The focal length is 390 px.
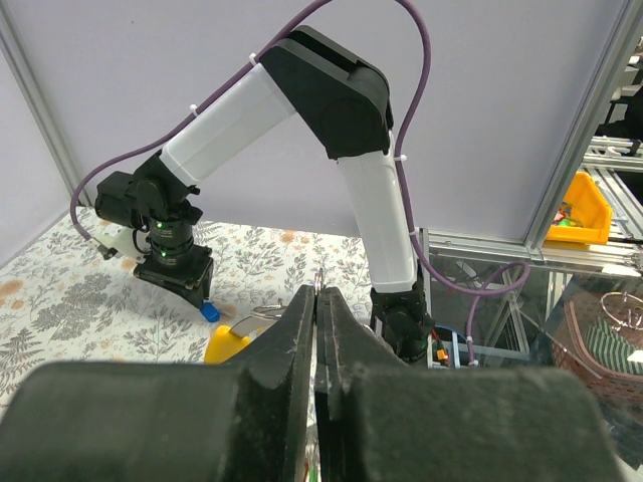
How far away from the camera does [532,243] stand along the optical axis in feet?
2.58

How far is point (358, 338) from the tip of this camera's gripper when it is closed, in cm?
5.9

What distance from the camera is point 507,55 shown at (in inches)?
23.74

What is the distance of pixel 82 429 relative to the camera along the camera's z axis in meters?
0.03

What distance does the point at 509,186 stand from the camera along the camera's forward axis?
73.8cm

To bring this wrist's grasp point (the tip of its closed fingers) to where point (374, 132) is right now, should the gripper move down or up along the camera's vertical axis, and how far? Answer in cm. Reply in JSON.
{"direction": "up", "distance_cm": 12.3}

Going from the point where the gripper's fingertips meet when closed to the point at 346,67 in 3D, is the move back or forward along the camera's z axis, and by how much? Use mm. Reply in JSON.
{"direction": "forward", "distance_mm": 229}

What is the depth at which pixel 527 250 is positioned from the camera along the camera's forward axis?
78.5 cm

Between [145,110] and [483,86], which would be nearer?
[483,86]

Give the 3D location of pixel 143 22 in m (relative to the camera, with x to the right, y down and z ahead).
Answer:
(-0.313, -0.388, 0.667)

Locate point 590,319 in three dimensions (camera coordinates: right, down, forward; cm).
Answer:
(45.0, 12.4, 65.2)

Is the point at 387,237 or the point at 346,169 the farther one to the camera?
the point at 387,237

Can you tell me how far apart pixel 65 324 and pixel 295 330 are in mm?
686

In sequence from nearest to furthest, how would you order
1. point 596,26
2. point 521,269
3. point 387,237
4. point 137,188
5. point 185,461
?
point 185,461
point 387,237
point 137,188
point 596,26
point 521,269

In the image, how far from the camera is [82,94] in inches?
30.46

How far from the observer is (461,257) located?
0.79 meters

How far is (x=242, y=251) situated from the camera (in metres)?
0.78

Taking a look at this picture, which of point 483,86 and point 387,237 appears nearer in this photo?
point 387,237

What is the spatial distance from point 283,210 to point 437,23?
46.2 centimetres

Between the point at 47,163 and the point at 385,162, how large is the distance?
811 mm

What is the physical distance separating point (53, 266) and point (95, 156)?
270 mm

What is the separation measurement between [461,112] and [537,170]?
0.18 metres

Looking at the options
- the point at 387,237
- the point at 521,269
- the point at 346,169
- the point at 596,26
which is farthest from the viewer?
the point at 521,269

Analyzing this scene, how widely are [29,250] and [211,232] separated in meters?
0.36

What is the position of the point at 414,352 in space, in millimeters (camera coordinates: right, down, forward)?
(127, 150, 549)

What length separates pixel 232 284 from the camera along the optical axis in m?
0.71

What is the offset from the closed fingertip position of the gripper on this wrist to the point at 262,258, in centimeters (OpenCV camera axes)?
(-11.6, 0.5, 61.1)
